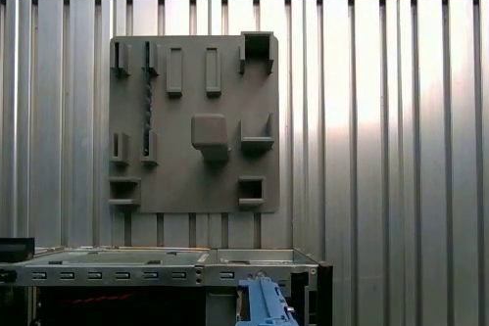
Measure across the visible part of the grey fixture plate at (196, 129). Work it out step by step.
Actual span ≈ 21.2 cm
Edges: (194, 36), (194, 211)
Span in the image = 211 − 36 = 175 px
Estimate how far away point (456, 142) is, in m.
0.478
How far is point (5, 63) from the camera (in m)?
0.477
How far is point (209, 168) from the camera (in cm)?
46.8
